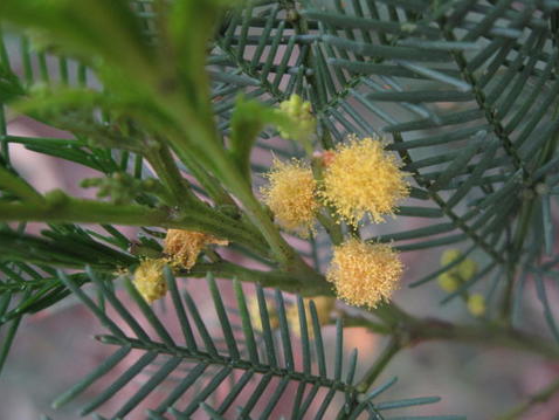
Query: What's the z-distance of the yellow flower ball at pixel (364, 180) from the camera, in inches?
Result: 3.0 inches
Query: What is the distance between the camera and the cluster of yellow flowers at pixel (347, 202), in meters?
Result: 0.078 meters
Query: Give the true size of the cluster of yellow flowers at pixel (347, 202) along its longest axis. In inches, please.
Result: 0.8 inches
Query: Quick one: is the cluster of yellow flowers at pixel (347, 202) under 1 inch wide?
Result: Yes
